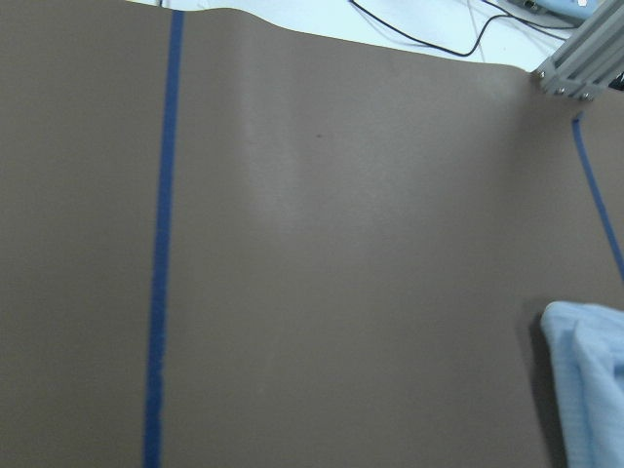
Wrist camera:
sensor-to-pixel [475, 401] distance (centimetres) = 32.2
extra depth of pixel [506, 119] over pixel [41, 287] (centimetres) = 16.7
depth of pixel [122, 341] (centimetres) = 28.2
